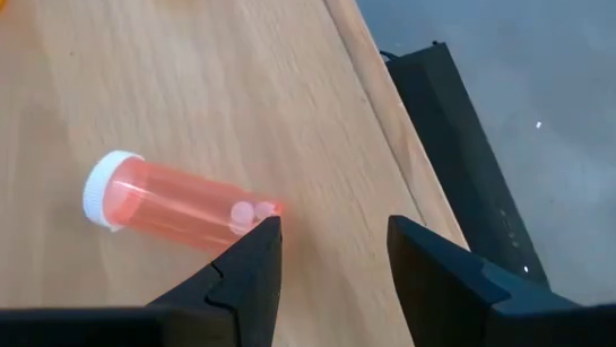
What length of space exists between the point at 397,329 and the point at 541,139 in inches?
46.33

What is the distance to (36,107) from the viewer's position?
0.146 m

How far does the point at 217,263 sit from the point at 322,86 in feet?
0.273

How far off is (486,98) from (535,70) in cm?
17.2

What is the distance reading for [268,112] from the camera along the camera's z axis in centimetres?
13.6

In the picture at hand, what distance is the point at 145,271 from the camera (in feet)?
0.439

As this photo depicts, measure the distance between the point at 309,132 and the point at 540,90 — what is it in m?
1.218

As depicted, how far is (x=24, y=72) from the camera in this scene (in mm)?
149

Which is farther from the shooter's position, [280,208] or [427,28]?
[427,28]

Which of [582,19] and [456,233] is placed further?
[582,19]

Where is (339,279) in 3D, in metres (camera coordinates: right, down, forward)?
(0.011, 0.037, 0.127)

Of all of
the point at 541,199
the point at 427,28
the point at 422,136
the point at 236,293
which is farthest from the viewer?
the point at 427,28

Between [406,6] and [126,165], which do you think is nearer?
[126,165]

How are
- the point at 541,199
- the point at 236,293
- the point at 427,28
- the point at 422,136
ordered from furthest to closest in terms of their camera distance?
the point at 427,28, the point at 541,199, the point at 422,136, the point at 236,293

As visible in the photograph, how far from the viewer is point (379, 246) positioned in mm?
127

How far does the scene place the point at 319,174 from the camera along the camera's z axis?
13.2 centimetres

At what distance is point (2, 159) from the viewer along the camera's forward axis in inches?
5.72

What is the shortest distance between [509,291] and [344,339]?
75 millimetres

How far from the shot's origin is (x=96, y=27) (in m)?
0.148

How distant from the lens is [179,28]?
14.4 cm

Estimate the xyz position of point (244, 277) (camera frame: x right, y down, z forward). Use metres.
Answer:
(-0.012, 0.019, 0.068)

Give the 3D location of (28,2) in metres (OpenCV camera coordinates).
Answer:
(-0.120, -0.073, 0.153)

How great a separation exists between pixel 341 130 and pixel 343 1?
0.050m
